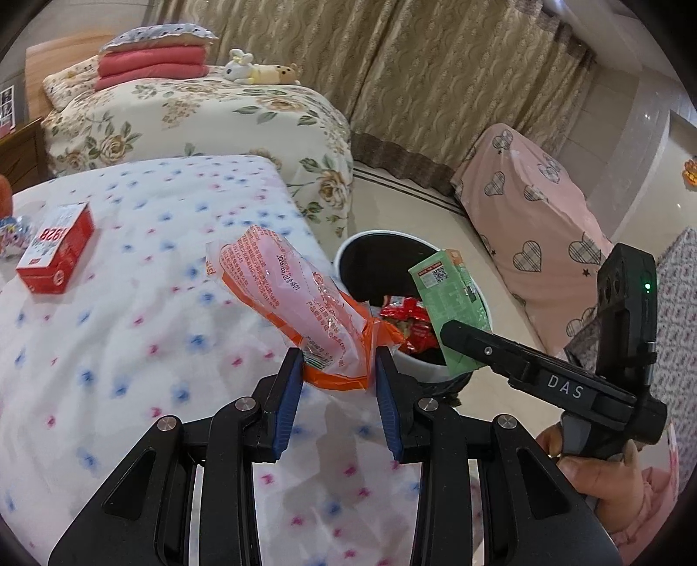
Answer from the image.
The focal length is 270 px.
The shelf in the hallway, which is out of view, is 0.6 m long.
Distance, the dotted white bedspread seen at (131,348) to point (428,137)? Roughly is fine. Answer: Roughly 85 inches in a straight line.
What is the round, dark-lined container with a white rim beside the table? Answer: A trash bin
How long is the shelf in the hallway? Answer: The shelf in the hallway is 0.6 m long.
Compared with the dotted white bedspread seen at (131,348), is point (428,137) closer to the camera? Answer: no
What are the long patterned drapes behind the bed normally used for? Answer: Covering a window
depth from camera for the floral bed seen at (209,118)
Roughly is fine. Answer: It's about 27 inches away.
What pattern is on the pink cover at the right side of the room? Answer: It has a pattern of hearts, some of them checked.
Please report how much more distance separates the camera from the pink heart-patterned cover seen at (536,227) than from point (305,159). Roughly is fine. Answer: About 15 inches.
